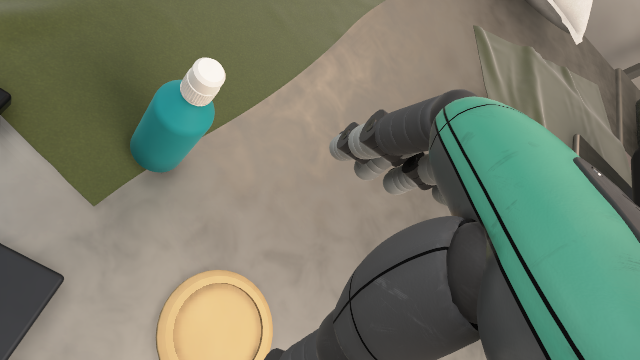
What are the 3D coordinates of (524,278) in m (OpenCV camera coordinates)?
(0.036, 0.017, 0.080)

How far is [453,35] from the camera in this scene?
101.1cm

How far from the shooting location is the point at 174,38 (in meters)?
0.61

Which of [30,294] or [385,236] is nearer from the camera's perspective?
[30,294]

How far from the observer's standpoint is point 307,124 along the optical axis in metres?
0.70

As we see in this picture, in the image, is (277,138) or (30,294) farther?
(277,138)

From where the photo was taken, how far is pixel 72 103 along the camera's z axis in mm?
511

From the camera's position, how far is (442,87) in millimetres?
927

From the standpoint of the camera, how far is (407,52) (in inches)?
35.26

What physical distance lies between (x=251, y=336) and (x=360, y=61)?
1.646ft

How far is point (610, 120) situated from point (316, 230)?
1162mm

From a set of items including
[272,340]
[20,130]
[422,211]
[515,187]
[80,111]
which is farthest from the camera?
[422,211]

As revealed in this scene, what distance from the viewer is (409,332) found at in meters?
0.10

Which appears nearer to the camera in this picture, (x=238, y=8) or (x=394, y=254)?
(x=394, y=254)

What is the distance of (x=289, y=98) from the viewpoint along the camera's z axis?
0.69 meters

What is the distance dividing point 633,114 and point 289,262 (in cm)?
137.3

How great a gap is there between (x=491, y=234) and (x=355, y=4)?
2.717ft

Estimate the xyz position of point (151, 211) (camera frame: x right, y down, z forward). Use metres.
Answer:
(-0.194, 0.036, 0.525)

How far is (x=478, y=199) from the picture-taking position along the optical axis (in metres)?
0.10

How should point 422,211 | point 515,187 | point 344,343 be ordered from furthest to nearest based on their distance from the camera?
point 422,211
point 344,343
point 515,187

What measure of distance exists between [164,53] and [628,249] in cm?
60.3

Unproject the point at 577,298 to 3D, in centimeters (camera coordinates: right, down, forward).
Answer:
(4.1, 1.9, 7.3)

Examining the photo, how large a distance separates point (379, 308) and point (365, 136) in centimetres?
9.1
